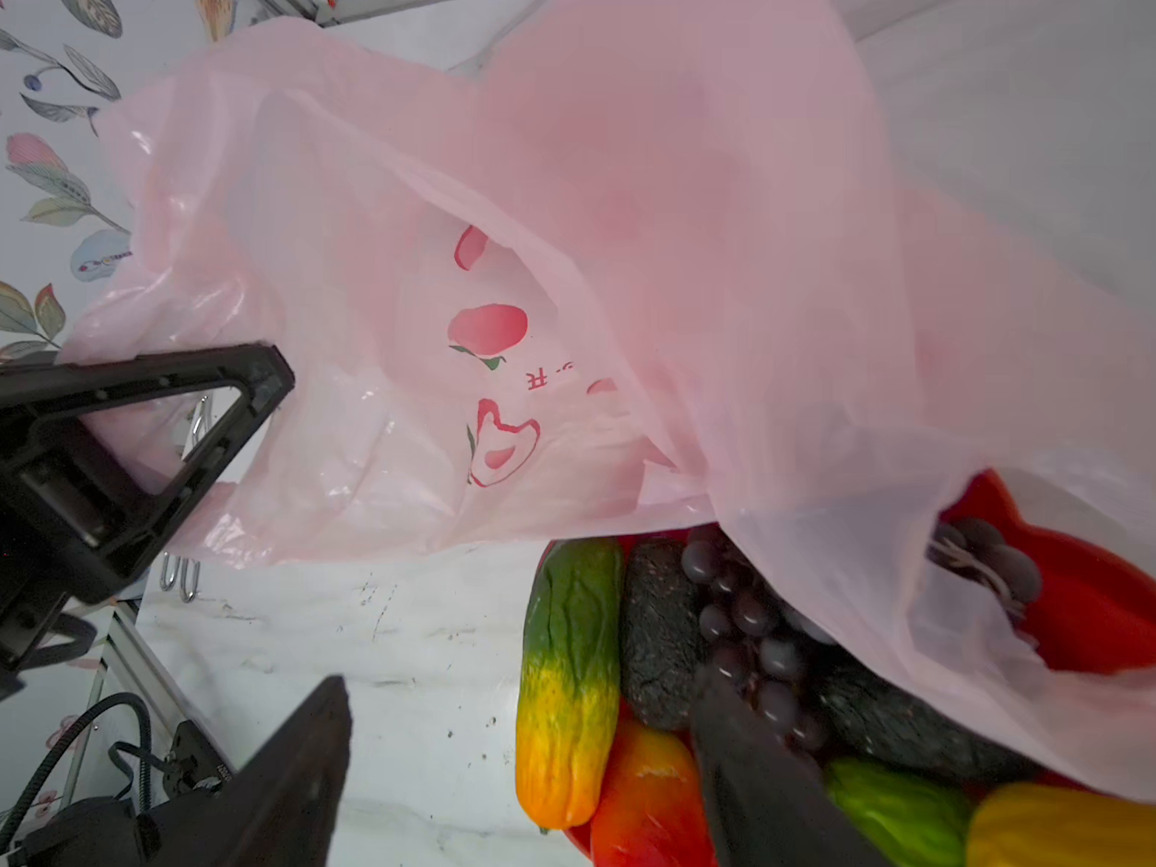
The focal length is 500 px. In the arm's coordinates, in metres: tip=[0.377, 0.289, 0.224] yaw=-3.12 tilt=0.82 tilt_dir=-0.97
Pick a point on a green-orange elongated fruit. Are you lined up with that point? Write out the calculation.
Green-orange elongated fruit: pixel (568, 704)
Spot straight below the gripper: (695, 606)
Offset right in the image ~ -0.052 m
Offset up in the image ~ -0.040 m
Image right, in the arm's axes = (cos(yaw), sin(yaw)) = (cos(-3.12), sin(-3.12)) = (-1.000, -0.022)
Image up, in the arm's axes = (-sin(yaw), cos(yaw)) = (0.022, -1.000)
Move = offset right * image right + offset up * image up = -0.052 * (-1.000, -0.022) + (-0.040) * (0.022, -1.000) = (0.051, 0.041) m
Target = tip + move = (0.377, 0.289) + (0.051, 0.041) = (0.428, 0.330) m
Length of the move = sqrt(0.051**2 + 0.041**2) = 0.065 m
Lined up (within 0.02 m)? 0.065 >= 0.02, so no
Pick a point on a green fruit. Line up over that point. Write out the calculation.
Green fruit: pixel (908, 814)
Spot straight below the gripper: (695, 606)
Offset right in the image ~ 0.072 m
Offset up in the image ~ -0.061 m
Image right, in the arm's axes = (cos(yaw), sin(yaw)) = (cos(-3.12), sin(-3.12)) = (-1.000, -0.022)
Image up, in the arm's axes = (-sin(yaw), cos(yaw)) = (0.022, -1.000)
Move = offset right * image right + offset up * image up = 0.072 * (-1.000, -0.022) + (-0.061) * (0.022, -1.000) = (-0.073, 0.059) m
Target = tip + move = (0.377, 0.289) + (-0.073, 0.059) = (0.304, 0.348) m
Length of the move = sqrt((-0.073)**2 + 0.059**2) = 0.094 m
Already lined up (within 0.02 m)? 0.094 >= 0.02, so no
